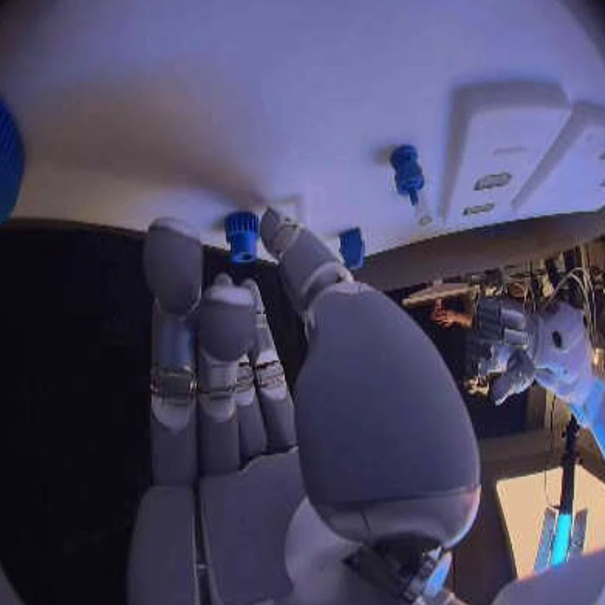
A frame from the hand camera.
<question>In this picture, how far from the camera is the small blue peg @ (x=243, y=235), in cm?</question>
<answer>11.5 centimeters</answer>
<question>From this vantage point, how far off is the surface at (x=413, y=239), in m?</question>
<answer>0.197 meters</answer>
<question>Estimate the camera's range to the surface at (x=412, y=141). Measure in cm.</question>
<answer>7.6 centimeters</answer>
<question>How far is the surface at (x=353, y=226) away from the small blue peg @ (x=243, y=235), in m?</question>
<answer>0.087 meters</answer>
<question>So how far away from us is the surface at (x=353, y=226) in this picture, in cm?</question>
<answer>15.8 centimeters</answer>
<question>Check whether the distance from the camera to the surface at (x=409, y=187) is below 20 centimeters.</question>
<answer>yes</answer>
